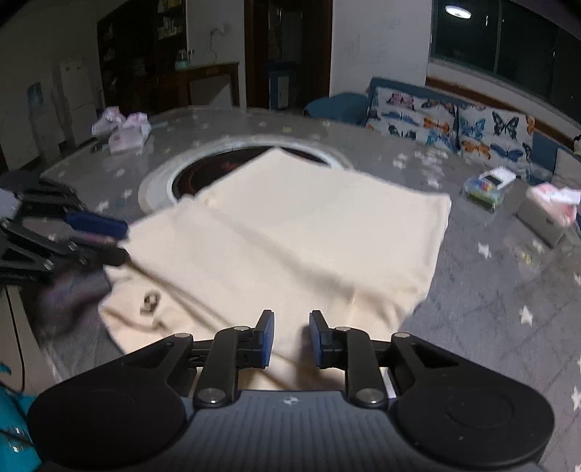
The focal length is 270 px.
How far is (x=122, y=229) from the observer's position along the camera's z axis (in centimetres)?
20.4

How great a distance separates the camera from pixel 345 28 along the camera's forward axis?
156.9 cm

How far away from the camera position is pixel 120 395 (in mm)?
49

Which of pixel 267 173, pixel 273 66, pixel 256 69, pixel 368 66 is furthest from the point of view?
pixel 273 66

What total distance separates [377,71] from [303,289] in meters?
2.192

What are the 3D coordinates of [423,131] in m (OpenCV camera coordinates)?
(0.886, -0.796, 1.503)

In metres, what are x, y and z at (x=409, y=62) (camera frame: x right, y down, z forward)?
(0.907, -1.437, 1.533)

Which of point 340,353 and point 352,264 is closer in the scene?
point 340,353

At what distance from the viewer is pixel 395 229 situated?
26.6cm

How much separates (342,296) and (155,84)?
2.775 metres

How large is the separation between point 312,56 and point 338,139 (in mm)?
3616

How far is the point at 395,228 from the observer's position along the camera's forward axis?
26.6cm

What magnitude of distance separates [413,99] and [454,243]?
1796 mm

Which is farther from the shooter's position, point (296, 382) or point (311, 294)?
point (311, 294)

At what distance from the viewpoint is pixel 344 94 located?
1.628 metres

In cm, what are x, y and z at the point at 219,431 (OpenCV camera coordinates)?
(-1.4, 3.6, 4.4)

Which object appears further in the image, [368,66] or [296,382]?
[368,66]

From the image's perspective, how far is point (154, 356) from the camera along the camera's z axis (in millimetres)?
75

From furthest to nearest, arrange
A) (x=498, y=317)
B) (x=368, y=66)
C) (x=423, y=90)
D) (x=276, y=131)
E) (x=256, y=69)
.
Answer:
(x=256, y=69) → (x=368, y=66) → (x=423, y=90) → (x=276, y=131) → (x=498, y=317)

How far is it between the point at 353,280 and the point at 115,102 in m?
4.647

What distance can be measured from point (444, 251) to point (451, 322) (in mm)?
94

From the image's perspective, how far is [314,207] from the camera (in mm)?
300

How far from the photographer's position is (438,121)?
4.884 ft
